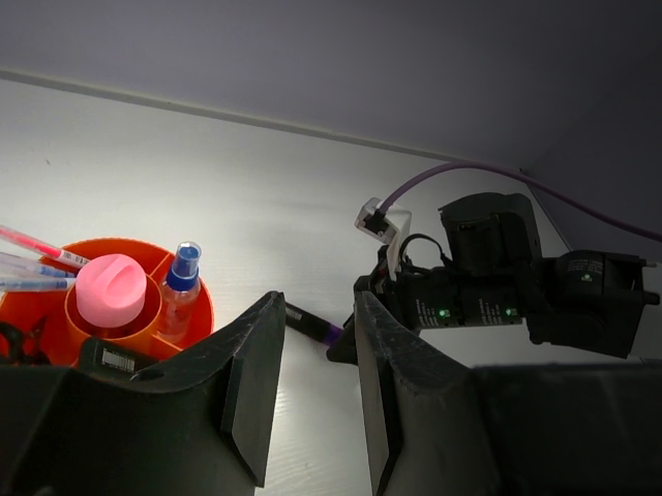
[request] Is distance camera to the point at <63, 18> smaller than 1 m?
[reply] yes
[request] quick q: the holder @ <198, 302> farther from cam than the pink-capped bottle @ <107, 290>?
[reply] yes
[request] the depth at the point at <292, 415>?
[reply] The depth is 0.410 m.
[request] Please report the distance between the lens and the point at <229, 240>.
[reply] Roughly 0.506 m from the viewpoint.
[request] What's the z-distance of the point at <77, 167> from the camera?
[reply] Looks like 0.478 m.
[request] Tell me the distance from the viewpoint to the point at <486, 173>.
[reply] The point at <486, 173> sits about 0.898 m away.
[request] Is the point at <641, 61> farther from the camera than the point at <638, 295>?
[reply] yes
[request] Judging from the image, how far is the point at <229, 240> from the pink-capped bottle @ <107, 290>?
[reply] About 0.256 m apart.
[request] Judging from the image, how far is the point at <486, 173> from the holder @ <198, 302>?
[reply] Estimated: 0.743 m.
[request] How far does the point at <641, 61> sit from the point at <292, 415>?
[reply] About 0.946 m, straight-line.
